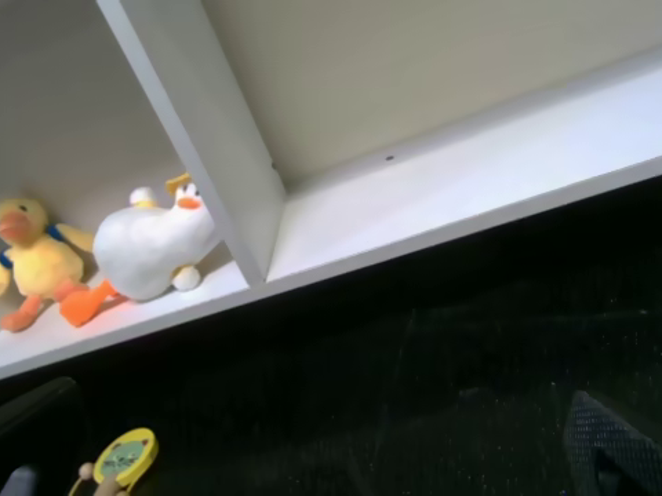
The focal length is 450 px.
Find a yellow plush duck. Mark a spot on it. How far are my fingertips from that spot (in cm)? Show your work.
Where the fingertips would meet: at (301, 390), depth ~ 9.9 cm
Yellow plush duck: at (40, 256), depth ~ 44.6 cm
Ahead = object depth - fingertip depth = 44.6 - 9.9 = 34.7 cm
Right of the fingertips ~ -25.7 cm
Down from the fingertips ~ -2.6 cm
Total distance = sqrt(ahead**2 + right**2 + down**2) = sqrt(34.7**2 + (-25.7)**2 + (-2.6)**2) = 43.3 cm
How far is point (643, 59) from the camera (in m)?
0.400
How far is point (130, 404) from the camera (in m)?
0.422
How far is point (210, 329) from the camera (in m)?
0.473
